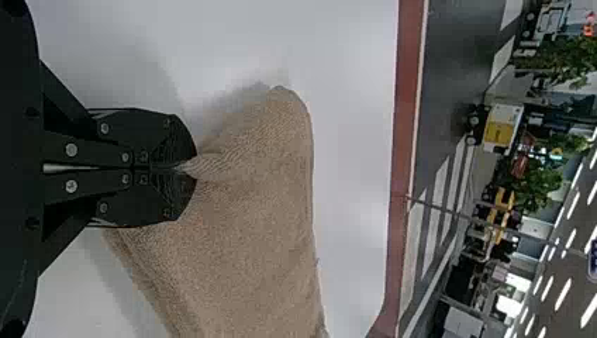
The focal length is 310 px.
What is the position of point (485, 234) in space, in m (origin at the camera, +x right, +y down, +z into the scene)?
(4.443, 1.593, 7.212)

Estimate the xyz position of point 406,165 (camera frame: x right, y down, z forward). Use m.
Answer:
(1.161, -0.024, 3.291)

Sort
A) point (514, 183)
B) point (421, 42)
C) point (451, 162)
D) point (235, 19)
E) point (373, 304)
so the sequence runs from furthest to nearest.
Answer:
point (514, 183), point (451, 162), point (421, 42), point (373, 304), point (235, 19)

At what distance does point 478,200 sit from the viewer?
732.0 centimetres

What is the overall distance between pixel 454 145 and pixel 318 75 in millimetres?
5037

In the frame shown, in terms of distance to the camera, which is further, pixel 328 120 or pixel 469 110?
pixel 469 110

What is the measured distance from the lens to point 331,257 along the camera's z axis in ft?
1.426

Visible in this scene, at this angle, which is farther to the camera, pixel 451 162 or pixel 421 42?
pixel 451 162

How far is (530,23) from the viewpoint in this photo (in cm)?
716.3

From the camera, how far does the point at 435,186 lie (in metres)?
4.471

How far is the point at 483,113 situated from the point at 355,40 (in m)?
5.612

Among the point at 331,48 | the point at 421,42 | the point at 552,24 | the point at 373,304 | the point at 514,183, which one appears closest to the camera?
the point at 331,48

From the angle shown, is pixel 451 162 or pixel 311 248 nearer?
pixel 311 248

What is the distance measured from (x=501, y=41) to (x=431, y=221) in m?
3.783

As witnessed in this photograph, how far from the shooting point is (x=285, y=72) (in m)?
0.274

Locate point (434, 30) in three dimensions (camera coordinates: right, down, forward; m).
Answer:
(1.312, -1.330, 2.926)

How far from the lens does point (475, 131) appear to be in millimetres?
5136

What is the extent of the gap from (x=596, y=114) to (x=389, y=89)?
6433 mm

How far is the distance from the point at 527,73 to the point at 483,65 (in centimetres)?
333.0

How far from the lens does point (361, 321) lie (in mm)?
617

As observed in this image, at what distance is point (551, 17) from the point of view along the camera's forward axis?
6914 millimetres

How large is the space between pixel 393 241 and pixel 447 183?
2029 millimetres

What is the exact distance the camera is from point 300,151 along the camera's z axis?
28.5 centimetres
